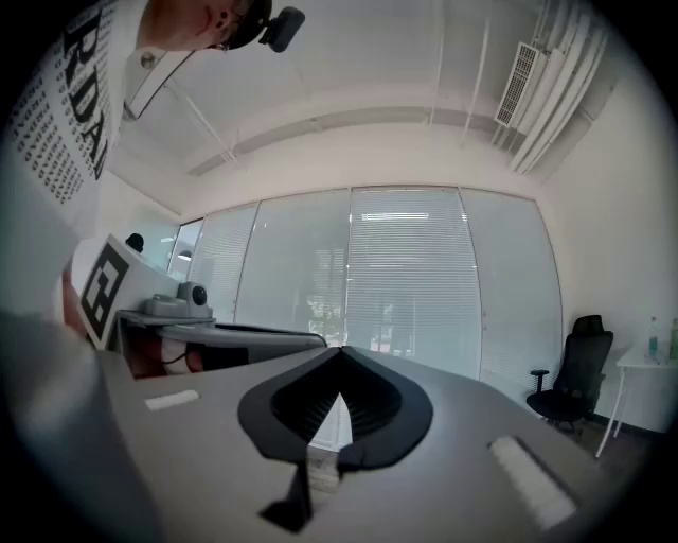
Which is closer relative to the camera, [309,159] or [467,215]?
[467,215]

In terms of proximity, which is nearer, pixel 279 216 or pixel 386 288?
pixel 386 288

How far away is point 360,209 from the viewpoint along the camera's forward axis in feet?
4.807

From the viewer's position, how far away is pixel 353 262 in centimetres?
133.7

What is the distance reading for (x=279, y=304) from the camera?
4.498 feet

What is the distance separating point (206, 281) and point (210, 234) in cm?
68.8

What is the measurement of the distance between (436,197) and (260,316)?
2049mm

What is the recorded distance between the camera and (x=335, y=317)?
1.242 metres

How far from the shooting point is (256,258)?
1560 millimetres

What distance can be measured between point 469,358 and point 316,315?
1283mm

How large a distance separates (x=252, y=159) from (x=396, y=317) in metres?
3.041

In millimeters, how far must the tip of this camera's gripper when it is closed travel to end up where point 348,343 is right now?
1186

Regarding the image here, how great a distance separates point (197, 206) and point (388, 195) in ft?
10.323

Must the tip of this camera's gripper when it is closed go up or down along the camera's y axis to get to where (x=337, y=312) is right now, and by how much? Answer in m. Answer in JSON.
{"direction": "down", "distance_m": 0.298}

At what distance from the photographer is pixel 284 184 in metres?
1.786

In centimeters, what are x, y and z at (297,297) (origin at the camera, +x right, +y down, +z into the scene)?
(-37.1, 25.4, 135.4)

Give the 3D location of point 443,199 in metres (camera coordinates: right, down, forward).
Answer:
(1.008, -0.666, 1.327)

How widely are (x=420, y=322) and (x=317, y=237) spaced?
114.3 cm

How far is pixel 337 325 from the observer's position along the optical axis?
4.013 feet

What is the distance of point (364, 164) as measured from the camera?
161.5 cm

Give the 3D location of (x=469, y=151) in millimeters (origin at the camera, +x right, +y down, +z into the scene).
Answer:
(1633, -1473, 1395)

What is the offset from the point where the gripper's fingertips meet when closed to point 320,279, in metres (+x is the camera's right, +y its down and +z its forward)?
(-0.157, 0.042, 1.247)

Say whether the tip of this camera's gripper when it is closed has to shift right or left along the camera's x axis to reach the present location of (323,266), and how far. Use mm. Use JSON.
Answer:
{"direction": "left", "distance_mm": 132}

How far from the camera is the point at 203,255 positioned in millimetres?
1799

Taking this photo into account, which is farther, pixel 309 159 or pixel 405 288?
pixel 309 159
